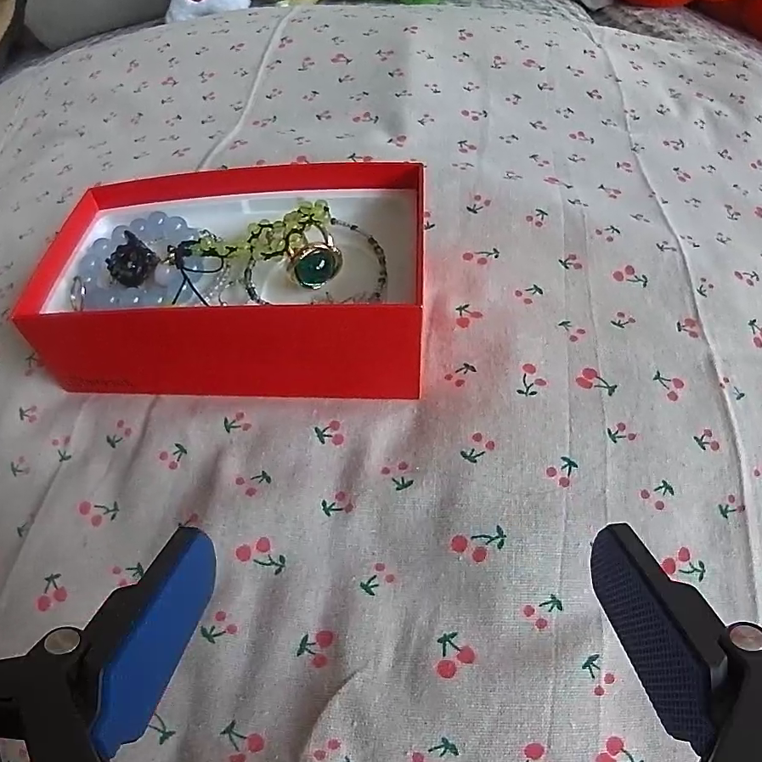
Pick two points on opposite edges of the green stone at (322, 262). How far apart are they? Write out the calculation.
True size ≈ 2.0 cm
Endpoints: (295, 279), (339, 253)
Size in the image = √((339 − 295)² + (279 − 253)²) = 51 px
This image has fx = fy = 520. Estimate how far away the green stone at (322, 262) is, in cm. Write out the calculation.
Distance = focal length × true size ÷ size in the image = 520 × 2.0 ÷ 51 = 20.4 cm
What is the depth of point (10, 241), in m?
0.291
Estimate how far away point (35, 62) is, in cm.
59.4
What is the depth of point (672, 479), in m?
0.186
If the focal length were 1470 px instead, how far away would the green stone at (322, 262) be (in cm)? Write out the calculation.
Distance = focal length × true size ÷ size in the image = 1470 × 2.0 ÷ 51 = 57.6 cm
